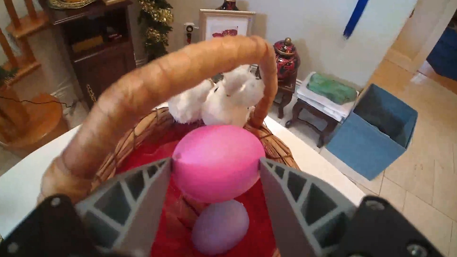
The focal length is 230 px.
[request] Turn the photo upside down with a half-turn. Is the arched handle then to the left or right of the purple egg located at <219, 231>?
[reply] right
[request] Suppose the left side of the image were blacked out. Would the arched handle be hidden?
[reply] yes
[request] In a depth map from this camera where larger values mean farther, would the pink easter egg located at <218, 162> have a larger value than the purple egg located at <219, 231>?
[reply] no
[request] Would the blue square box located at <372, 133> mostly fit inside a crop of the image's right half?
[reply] yes
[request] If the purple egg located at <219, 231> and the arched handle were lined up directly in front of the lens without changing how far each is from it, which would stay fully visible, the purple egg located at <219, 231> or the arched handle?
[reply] the arched handle
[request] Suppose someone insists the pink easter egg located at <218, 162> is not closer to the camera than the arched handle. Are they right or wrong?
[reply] right
